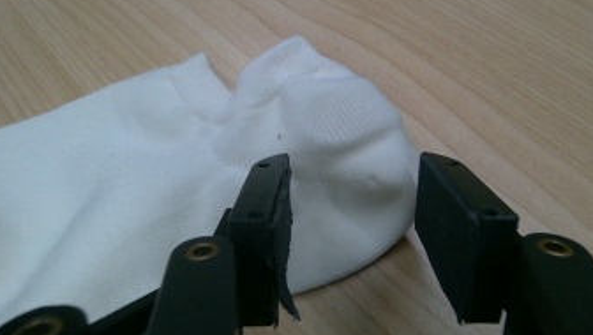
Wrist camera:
Quick one: point 318,282 nearer the lens than point 491,87?
(1) No
(2) Yes
2
Quick one: point 37,223 nearer the lens than point 207,73?
(1) Yes
(2) No
1
Quick one: point 553,249 nearer the lens than point 457,134?
(1) Yes
(2) No
1
Point 348,298 — depth?
(1) 107 mm
(2) 69 mm
(3) 44 mm
1
Estimate the real-world distance between point 491,87 and point 37,223.
(1) 747 mm
(2) 344 mm
(3) 158 mm
(4) 73 mm
3
